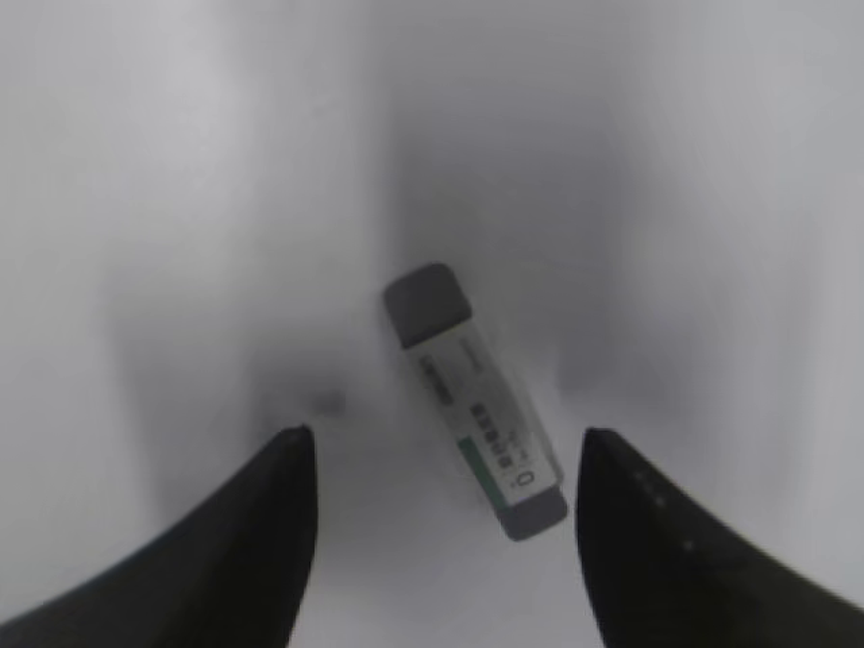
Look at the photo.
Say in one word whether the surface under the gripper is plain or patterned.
plain
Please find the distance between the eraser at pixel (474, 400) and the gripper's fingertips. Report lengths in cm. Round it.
Looks like 2 centimeters.
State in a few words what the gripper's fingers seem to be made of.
black plastic or rubber
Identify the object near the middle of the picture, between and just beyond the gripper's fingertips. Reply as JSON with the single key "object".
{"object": "small bar with dark ends and a pale printed sleeve, possibly an eraser"}
